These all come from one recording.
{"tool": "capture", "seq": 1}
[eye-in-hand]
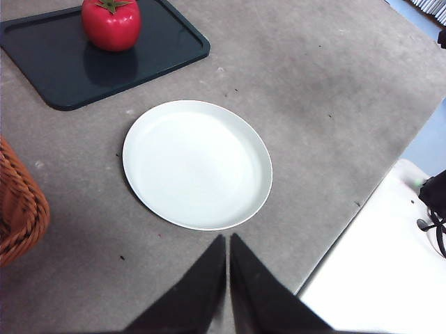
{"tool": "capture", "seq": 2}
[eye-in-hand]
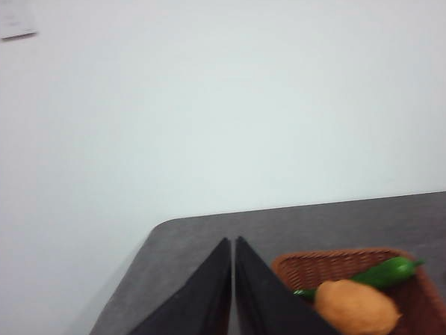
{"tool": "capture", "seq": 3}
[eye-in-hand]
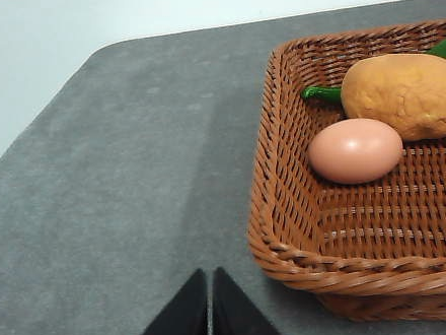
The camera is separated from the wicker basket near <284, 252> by 8.1 inches.
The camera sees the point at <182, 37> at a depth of 28.1 inches.
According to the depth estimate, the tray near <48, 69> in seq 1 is 16.0 inches from the camera.
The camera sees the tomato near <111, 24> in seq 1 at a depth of 16.4 inches.
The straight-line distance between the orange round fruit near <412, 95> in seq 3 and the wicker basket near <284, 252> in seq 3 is 6.6 inches.
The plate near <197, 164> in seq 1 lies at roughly 15.8 inches from the camera.
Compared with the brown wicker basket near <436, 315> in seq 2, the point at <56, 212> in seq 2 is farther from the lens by 18.7 inches.
